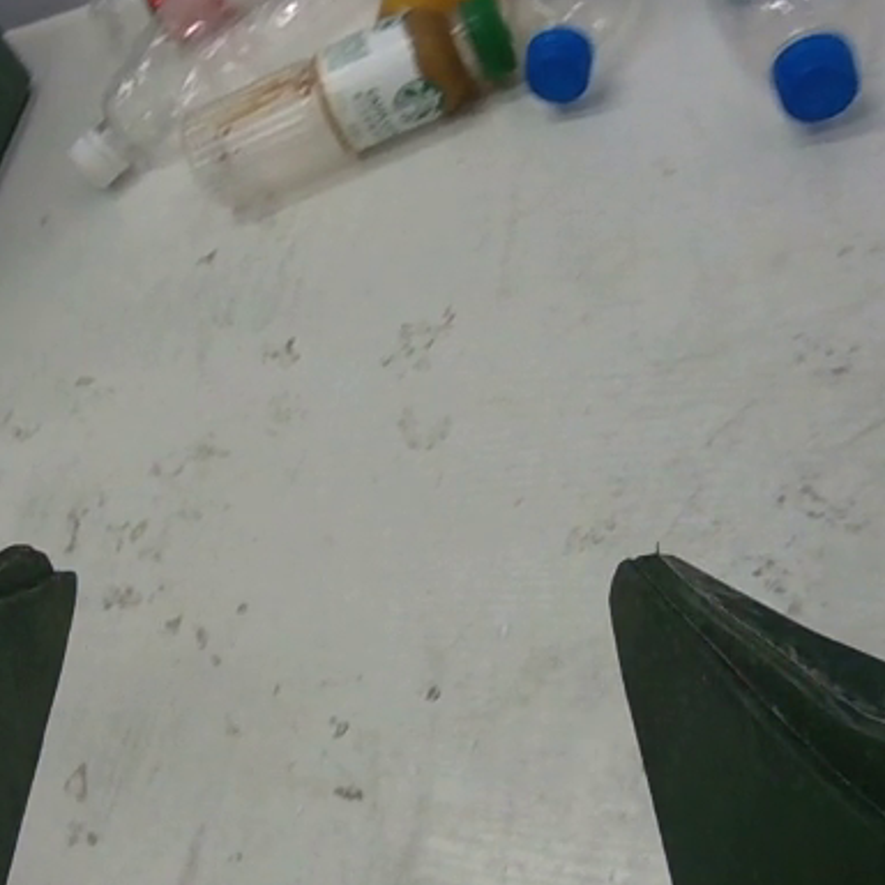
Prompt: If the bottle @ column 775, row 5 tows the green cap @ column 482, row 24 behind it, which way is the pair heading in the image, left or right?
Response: Right

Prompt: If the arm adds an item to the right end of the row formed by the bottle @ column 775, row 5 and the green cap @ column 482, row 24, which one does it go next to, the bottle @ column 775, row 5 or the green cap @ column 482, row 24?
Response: The bottle

